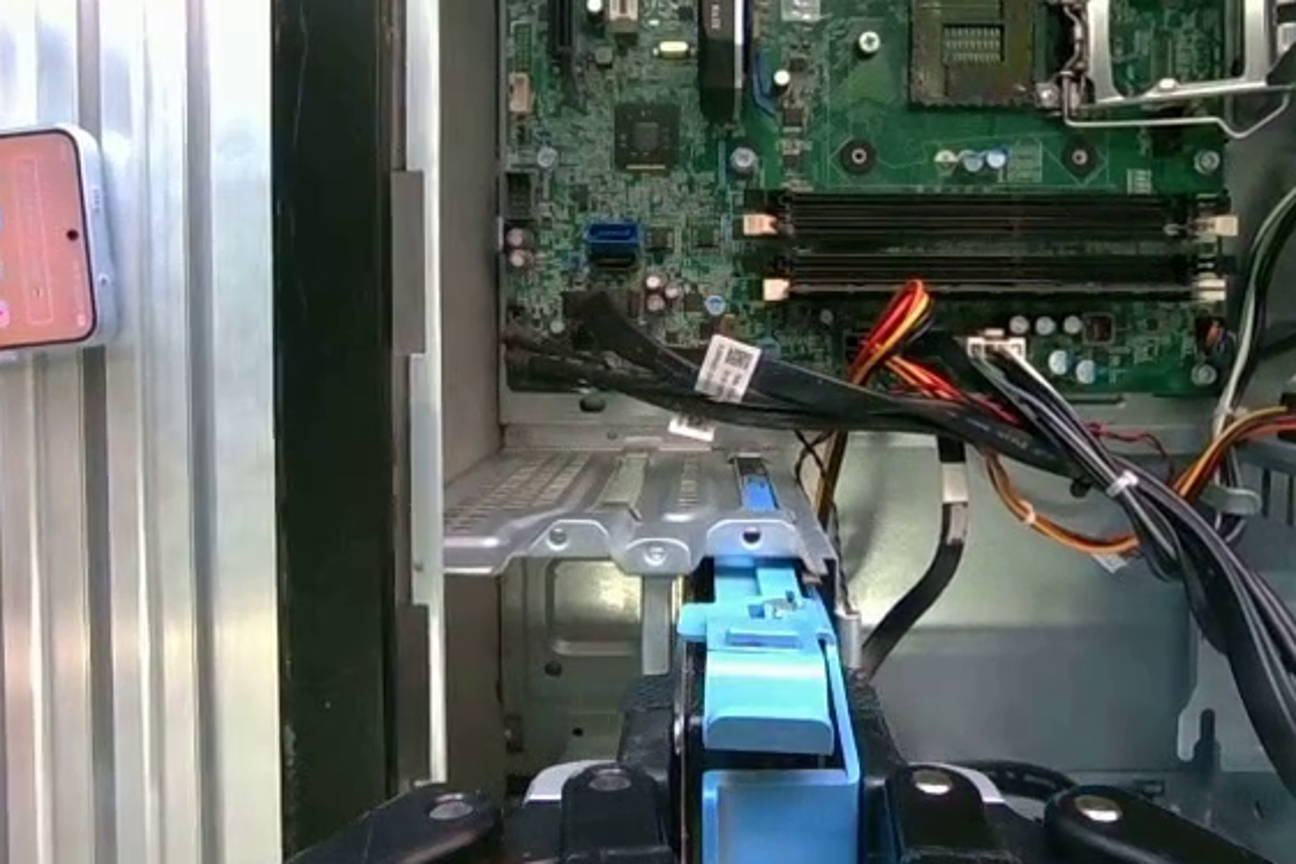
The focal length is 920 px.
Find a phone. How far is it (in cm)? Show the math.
Location: (35, 241)
Edge pixels: (38, 130), (38, 349)
Span in the image = 349 − 130 = 219 px
Real span ≈ 7.6 cm
Depth = focal length × real span ÷ span in the image = 920 × 7.6 ÷ 219 = 31.9 cm
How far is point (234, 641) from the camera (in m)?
0.332
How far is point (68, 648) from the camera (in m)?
0.333
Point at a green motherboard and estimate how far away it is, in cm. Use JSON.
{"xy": [749, 183], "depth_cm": 30.9}
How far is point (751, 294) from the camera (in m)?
0.310
